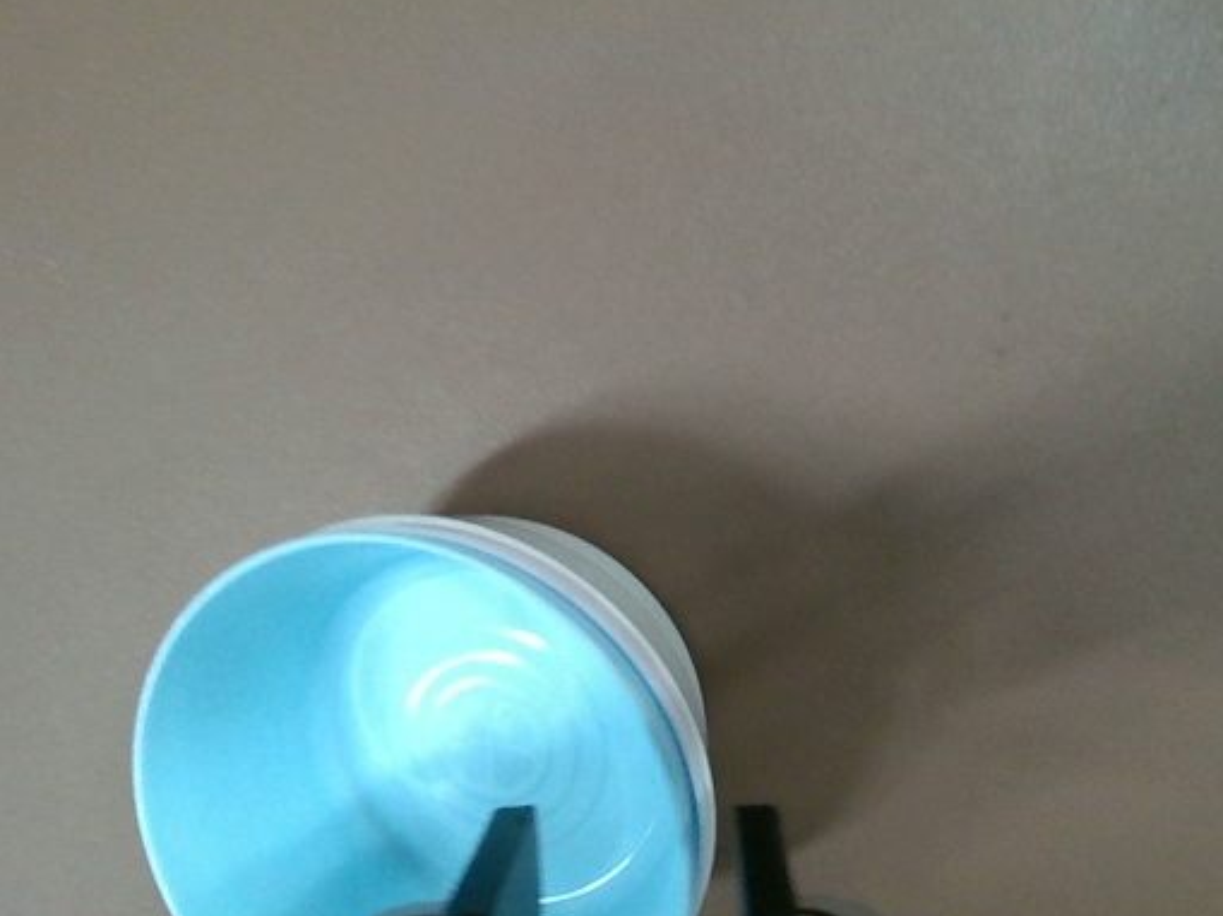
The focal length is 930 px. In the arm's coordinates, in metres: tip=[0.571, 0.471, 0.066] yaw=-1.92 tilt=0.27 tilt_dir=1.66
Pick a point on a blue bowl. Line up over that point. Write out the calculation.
Blue bowl: pixel (402, 753)
Where the gripper would land: (701, 728)
Offset right in the image ≈ -0.068 m
Offset up in the image ≈ -0.007 m
Image right, in the arm's axes = (cos(yaw), sin(yaw)) = (cos(-1.92), sin(-1.92)) = (-0.342, -0.940)
Image up, in the arm's axes = (-sin(yaw), cos(yaw)) = (0.940, -0.342)
Move = offset right × image right + offset up × image up = -0.068 × (-0.342, -0.940) + (-0.007) × (0.940, -0.342) = (0.017, 0.066) m
Goal = tip + move = (0.571, 0.471) + (0.017, 0.066) = (0.588, 0.537) m
Distance to move = √(0.017² + 0.066²) = 0.068 m
Already lined up (within 0.02 m)? 0.068 ≥ 0.02, so no
